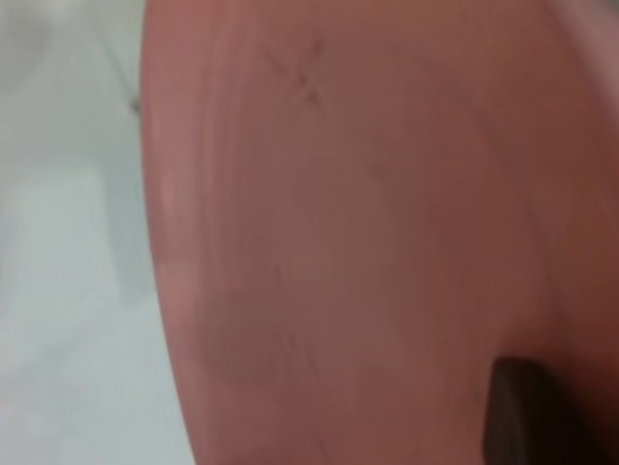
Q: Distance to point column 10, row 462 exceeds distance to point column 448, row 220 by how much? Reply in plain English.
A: Something like 229 millimeters.
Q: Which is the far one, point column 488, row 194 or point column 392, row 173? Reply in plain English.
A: point column 392, row 173
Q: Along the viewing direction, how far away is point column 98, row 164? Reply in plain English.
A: It's about 345 millimeters away.
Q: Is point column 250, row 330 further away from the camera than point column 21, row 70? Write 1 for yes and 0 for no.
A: 0
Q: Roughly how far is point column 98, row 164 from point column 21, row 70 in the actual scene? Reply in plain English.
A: About 56 millimeters apart.
